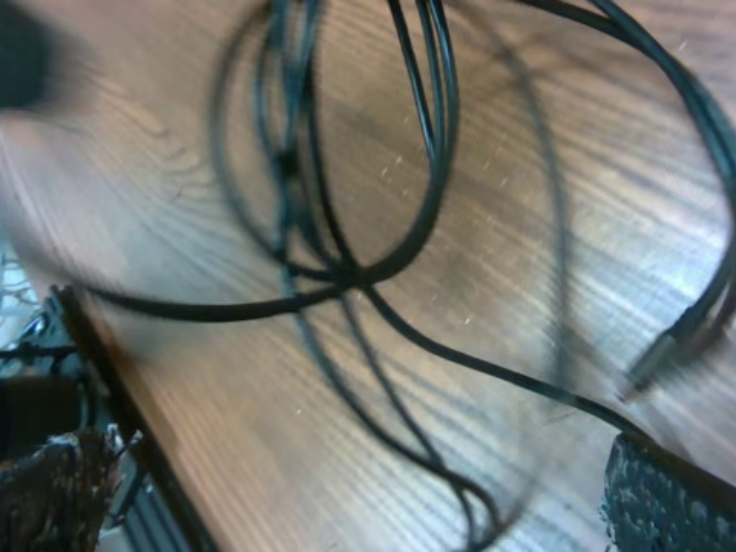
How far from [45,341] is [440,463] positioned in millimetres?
408

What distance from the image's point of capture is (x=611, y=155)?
0.699 feet

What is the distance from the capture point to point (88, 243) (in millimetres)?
500

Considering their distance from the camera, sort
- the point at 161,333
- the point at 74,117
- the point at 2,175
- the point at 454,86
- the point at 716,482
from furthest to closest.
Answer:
the point at 2,175
the point at 74,117
the point at 161,333
the point at 454,86
the point at 716,482

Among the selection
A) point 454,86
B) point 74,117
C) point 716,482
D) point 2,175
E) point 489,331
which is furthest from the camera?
point 2,175

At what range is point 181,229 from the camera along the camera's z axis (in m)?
0.402

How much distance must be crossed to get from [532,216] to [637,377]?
8.2 cm

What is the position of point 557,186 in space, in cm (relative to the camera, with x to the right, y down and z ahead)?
(8.6, -4.1, 22.5)

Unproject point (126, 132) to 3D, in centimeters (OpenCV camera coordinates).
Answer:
(-23.2, -13.8, 47.4)

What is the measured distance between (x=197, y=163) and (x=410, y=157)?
0.667ft

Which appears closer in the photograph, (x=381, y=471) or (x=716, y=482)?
(x=716, y=482)

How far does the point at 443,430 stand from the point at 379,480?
5.0 cm

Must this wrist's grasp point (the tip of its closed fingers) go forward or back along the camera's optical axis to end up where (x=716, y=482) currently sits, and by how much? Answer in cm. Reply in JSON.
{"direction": "back", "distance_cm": 2.3}

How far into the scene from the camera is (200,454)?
0.359 metres

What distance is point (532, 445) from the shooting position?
221mm

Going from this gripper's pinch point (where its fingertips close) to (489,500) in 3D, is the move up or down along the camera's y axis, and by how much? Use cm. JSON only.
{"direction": "down", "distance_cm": 6.9}

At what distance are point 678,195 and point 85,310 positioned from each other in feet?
1.649

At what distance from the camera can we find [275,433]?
0.316 metres

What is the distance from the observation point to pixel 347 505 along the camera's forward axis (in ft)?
0.911

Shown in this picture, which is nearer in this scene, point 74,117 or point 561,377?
point 561,377

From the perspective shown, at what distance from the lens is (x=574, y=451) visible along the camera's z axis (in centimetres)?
21.0

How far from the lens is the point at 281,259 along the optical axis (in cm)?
32.8

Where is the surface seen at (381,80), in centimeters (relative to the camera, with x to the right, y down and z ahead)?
(0.8, -11.6, 29.3)

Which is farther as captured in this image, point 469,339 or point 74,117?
point 74,117

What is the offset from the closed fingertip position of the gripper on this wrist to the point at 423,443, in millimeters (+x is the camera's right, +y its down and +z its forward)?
(29, 51, 158)

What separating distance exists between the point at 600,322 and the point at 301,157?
0.208m

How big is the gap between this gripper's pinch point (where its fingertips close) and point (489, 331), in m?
0.154
